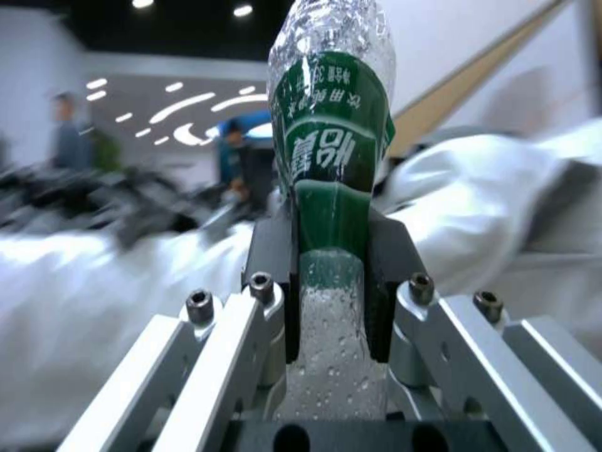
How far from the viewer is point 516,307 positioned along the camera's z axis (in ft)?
1.65

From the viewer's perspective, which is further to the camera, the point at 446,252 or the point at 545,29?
the point at 545,29

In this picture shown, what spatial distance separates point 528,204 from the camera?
522 mm

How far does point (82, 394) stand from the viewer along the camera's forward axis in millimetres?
383

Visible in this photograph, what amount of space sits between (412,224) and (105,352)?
18.25 inches

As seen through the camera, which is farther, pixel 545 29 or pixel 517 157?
pixel 545 29

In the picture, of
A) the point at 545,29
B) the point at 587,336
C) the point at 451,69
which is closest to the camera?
the point at 587,336

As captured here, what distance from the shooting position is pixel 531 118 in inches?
39.73

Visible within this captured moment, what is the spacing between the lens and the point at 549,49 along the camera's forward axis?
0.95 meters

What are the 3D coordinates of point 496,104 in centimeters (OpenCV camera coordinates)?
(74.0, -35.3, 115.8)

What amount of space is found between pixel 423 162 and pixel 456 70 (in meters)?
0.92

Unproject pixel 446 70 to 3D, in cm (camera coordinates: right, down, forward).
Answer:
(70.4, -57.6, 148.6)

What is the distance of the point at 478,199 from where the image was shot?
1.749 ft

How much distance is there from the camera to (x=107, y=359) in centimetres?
39.2

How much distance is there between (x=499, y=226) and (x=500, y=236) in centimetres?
1.4

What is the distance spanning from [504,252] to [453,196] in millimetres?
116

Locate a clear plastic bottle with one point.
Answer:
(333, 157)

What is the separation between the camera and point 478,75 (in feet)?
4.13
